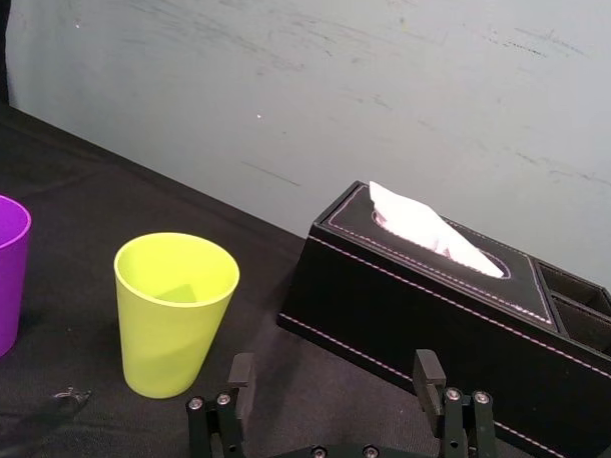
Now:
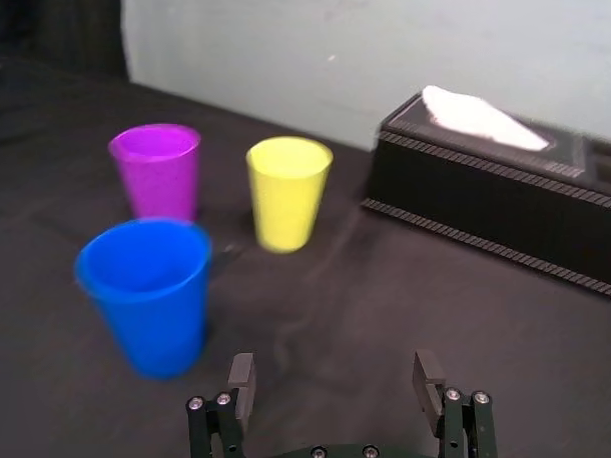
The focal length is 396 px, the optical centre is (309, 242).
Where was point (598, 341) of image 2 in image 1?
out of view
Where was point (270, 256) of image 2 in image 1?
[137, 404]
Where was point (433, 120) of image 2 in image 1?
[376, 225]
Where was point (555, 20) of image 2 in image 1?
[485, 126]
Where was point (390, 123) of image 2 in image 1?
[324, 224]
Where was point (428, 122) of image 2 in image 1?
[371, 224]
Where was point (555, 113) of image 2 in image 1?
[480, 214]
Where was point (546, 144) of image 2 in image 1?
[502, 273]
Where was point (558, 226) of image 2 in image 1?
[519, 382]
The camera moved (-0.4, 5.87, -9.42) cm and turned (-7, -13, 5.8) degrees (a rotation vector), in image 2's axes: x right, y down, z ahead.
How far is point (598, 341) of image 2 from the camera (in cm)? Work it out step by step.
Match in image 1: out of view, so can't triangulate
Depth by eye ~ 29.8 cm
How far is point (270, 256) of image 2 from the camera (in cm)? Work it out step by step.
Match in image 1: (137, 404)
Lens distortion: small
Without the rotation = (137, 404) rotated by (7, 13, -5.8) degrees = (253, 352)
Shift in y = 352 - 256 = 96 px
Pixels from centre = 352 - 242 = 110 px
Depth = (focal length * move down - pixels from centre * move ahead) / shift = (396 * 5.87 - 110 * (-9.42)) / 96 = (2324.52 - (-1036.2)) / 96 = 3360.72 / 96 = 35.0 cm
